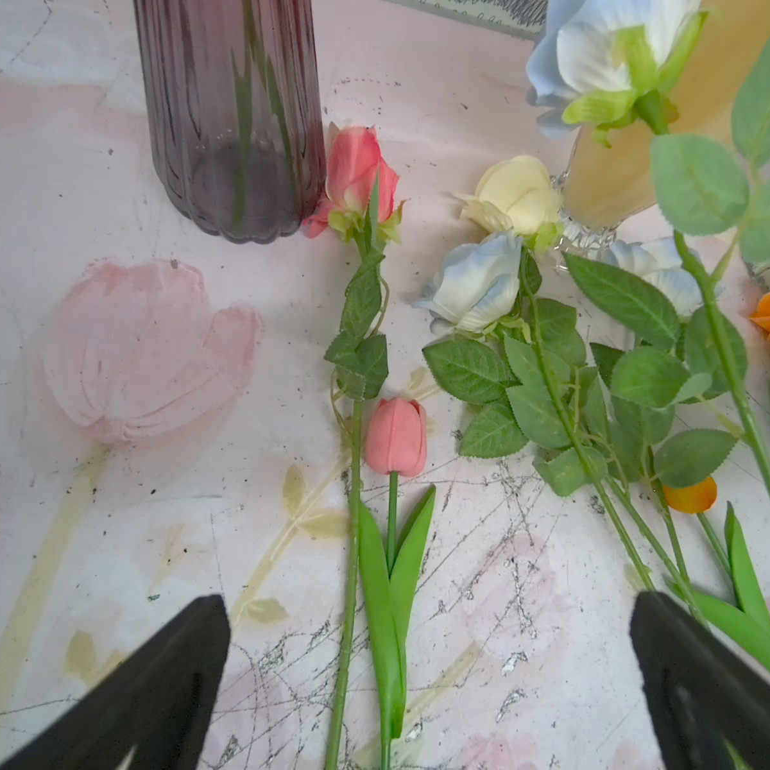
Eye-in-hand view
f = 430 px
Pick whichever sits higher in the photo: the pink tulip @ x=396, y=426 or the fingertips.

the pink tulip @ x=396, y=426

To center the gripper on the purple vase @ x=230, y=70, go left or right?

left

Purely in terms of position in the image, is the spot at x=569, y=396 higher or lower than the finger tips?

higher

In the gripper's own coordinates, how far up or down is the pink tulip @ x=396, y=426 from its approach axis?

down 0.048 metres

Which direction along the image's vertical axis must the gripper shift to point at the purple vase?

up

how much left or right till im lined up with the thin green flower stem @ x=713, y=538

right 0.212 metres

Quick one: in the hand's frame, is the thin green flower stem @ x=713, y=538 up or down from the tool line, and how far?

down 0.159 metres

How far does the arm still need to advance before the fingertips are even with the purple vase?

0.166 metres

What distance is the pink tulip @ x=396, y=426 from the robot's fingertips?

0.154 metres

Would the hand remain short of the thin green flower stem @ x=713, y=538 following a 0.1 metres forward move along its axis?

yes

